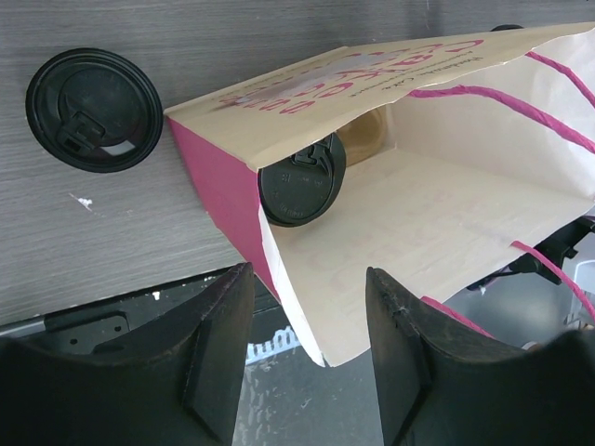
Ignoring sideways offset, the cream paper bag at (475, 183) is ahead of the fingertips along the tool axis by 13.9 centimetres.
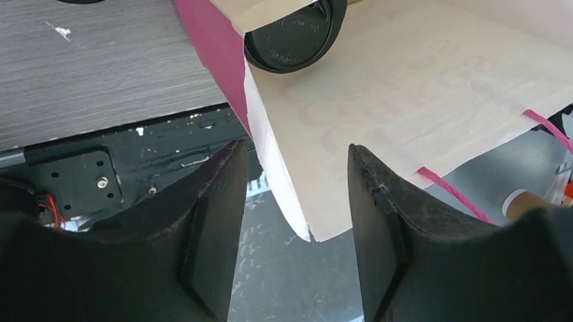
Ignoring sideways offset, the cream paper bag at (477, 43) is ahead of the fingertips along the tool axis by 13.7 centimetres.
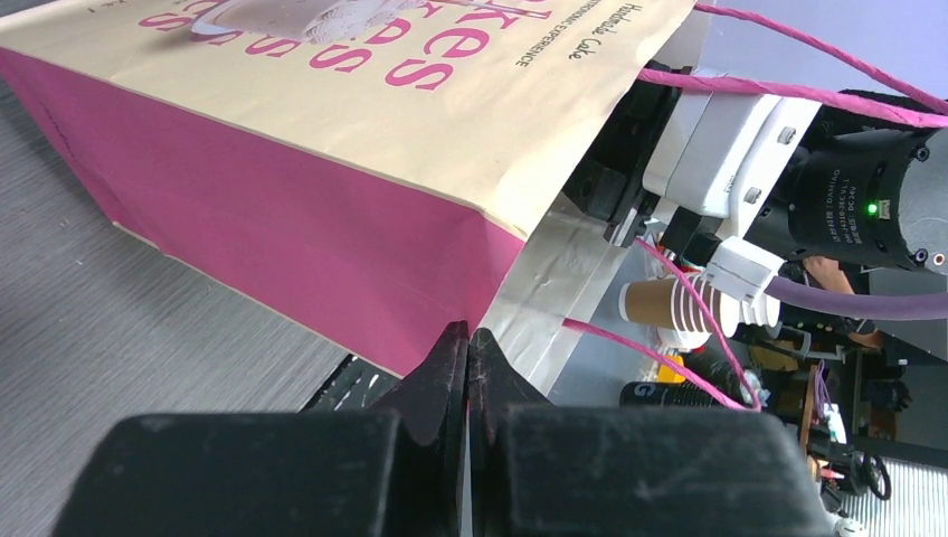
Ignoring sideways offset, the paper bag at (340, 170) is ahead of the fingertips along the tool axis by 1.8 centimetres.
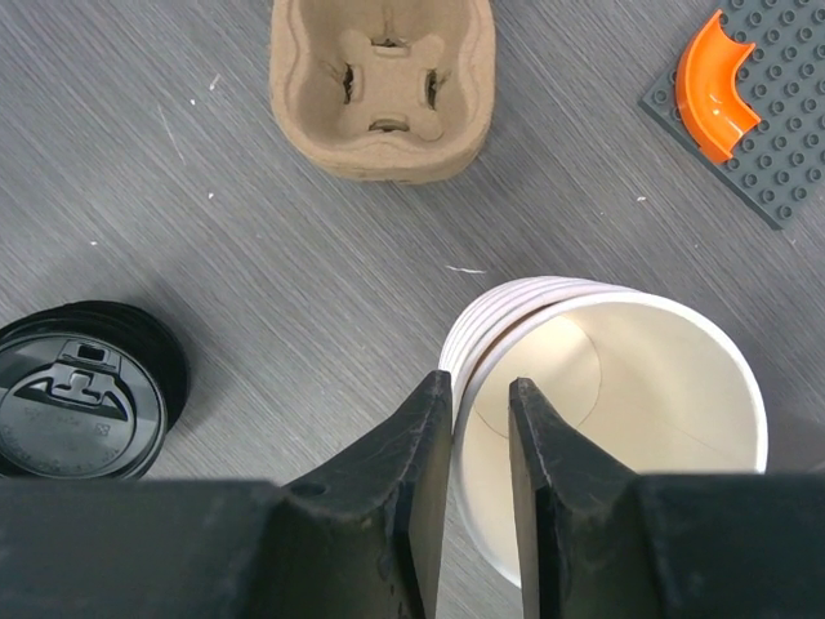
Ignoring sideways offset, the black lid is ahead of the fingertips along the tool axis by 6.8 centimetres.
